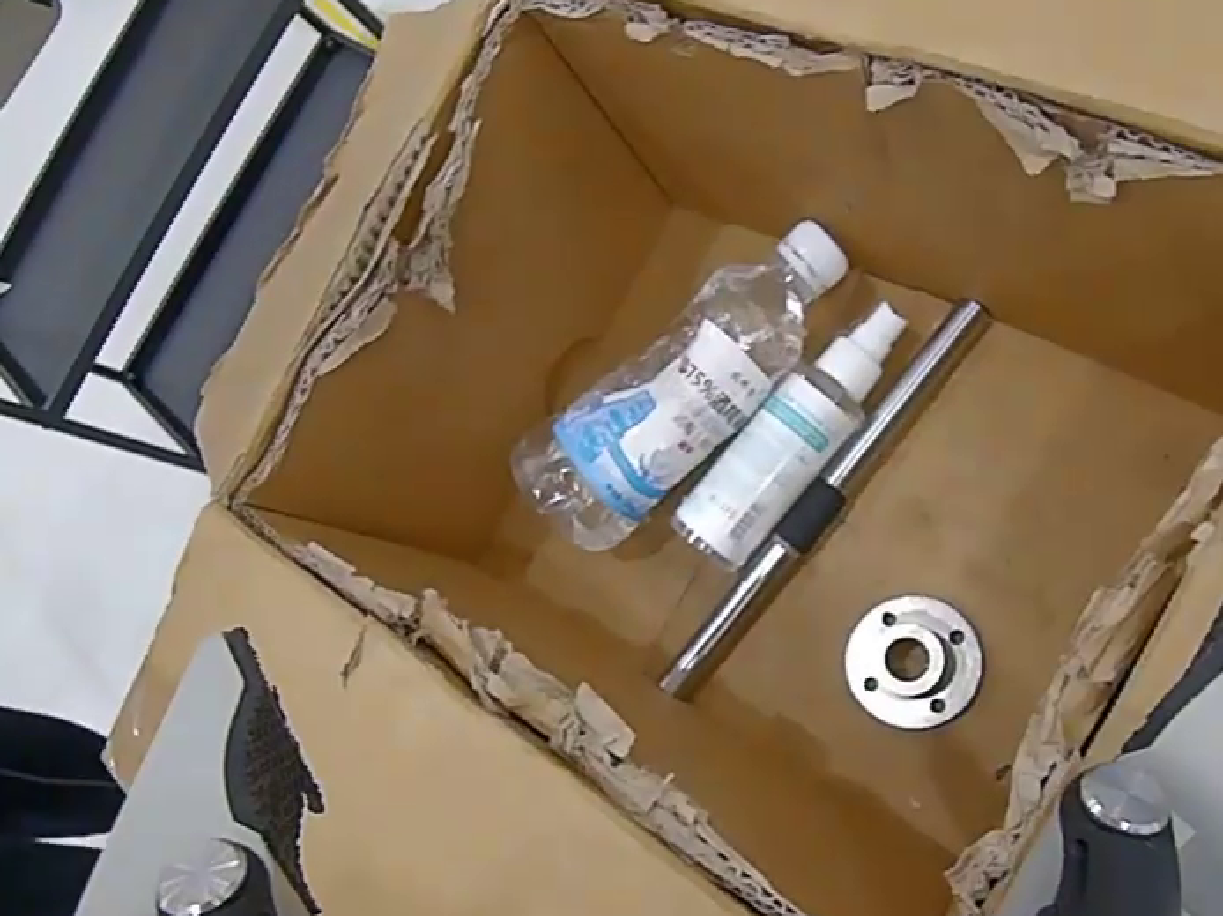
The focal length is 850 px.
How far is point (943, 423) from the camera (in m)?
0.383
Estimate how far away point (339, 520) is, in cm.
36.9
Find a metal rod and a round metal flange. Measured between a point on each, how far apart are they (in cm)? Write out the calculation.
Metal rod: at (755, 589), depth ≈ 39.4 cm
Round metal flange: at (911, 654), depth ≈ 36.7 cm
Difference across the image ≈ 7.3 cm
Depth difference = 39.4 - 36.7 = 2.7 cm
Distance = √(difference across the image² + depth difference²) = √(7.3² + 2.7²) = 7.8 cm
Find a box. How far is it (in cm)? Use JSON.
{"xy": [1114, 34], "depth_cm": 22.4}
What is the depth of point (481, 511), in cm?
43.6
